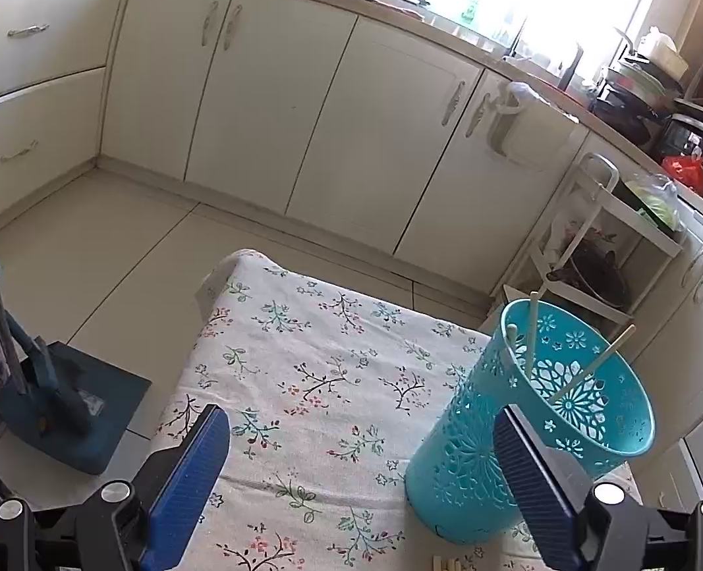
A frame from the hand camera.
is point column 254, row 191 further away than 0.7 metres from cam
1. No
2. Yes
2.
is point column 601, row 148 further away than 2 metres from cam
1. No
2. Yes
1.
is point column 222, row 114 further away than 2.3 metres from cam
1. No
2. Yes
1.
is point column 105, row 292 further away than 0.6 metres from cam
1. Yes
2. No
1.
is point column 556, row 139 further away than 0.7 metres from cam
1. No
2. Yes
2.
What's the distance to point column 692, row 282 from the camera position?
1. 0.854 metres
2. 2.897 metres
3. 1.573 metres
1.
